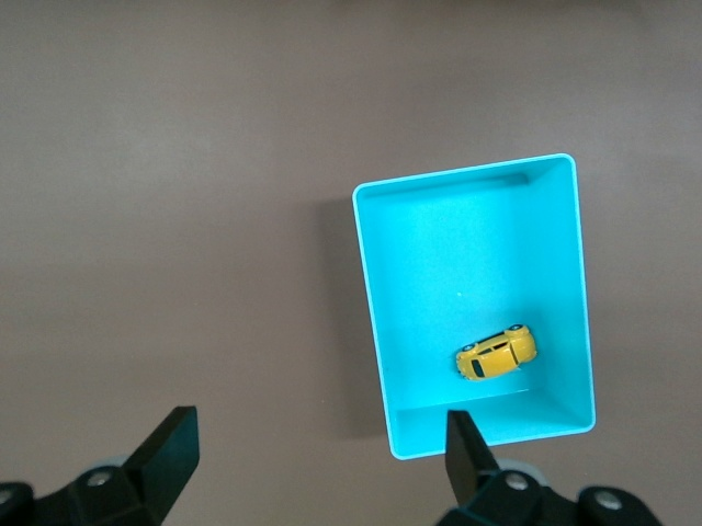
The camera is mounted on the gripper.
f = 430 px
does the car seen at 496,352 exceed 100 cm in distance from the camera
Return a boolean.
False
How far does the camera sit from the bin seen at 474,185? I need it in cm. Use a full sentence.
The camera is separated from the bin seen at 474,185 by 55.0 cm.
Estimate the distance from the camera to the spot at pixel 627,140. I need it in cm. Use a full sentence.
In this image, the depth of the spot at pixel 627,140 is roughly 54.7 cm.
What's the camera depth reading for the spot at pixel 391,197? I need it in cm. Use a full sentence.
The spot at pixel 391,197 is at a depth of 55.3 cm.
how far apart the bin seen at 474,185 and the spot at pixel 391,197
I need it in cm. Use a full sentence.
The real-world distance between the bin seen at 474,185 and the spot at pixel 391,197 is approximately 10.9 cm.
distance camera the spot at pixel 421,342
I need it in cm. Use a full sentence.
The estimated depth of the spot at pixel 421,342 from the camera is 57.7 cm.
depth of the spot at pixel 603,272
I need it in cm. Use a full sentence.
From the viewpoint of this photo, the spot at pixel 603,272 is 56.7 cm away.
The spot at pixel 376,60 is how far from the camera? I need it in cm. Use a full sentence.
The picture puts the spot at pixel 376,60 at a depth of 53.4 cm.
